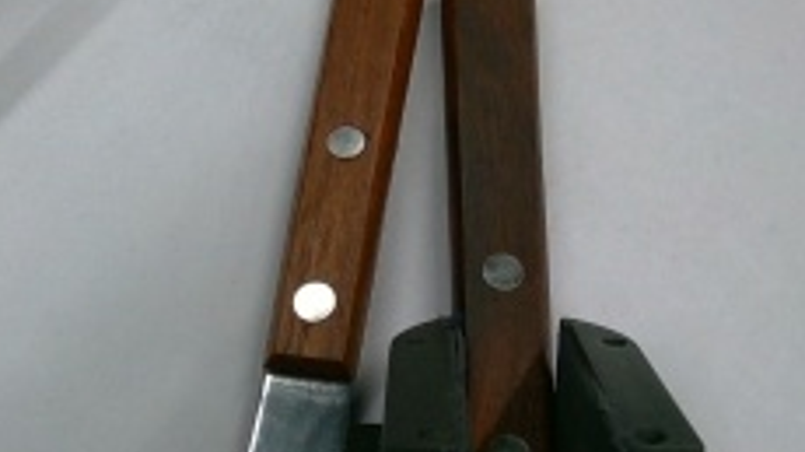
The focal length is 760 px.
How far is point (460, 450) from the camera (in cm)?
7.2
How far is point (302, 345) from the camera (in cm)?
10.8
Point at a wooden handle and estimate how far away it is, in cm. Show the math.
Location: (323, 282)
Opposite edges: (308, 136), (395, 151)
Apparent size = sqrt((395 - 308)^2 + (151 - 136)^2) = 88 px
Real size ≈ 1.4 cm
Distance = focal length * real size / apparent size = 760 * 1.4 / 88 = 12.1 cm
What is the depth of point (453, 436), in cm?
7.4
